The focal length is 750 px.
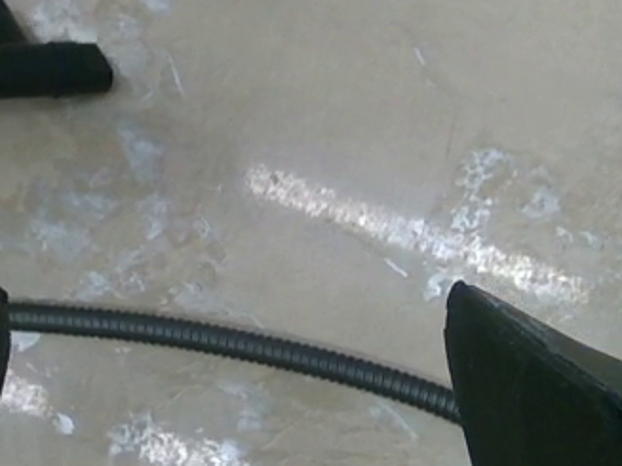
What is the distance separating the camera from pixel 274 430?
341 mm

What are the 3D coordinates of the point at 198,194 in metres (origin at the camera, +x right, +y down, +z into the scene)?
(-0.053, -0.018, 0.346)

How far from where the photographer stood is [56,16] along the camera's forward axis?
0.349 metres

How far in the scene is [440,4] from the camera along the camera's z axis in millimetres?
357

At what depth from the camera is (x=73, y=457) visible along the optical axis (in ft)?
1.103

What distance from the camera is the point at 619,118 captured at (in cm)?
35.7

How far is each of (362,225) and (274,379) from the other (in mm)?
81

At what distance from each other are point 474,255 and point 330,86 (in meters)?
0.102

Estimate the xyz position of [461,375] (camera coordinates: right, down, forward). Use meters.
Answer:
(0.028, 0.027, 0.144)

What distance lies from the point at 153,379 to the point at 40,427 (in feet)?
0.186

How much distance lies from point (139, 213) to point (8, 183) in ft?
0.214

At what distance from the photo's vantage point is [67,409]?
33.7cm

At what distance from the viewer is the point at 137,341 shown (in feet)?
1.110

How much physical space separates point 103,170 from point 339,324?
0.430 feet

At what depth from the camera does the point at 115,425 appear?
338mm

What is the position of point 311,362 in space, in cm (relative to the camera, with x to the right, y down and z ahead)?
(-0.1, 5.8, 33.9)

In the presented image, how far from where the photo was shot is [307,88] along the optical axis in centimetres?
35.2

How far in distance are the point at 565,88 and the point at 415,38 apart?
73 mm
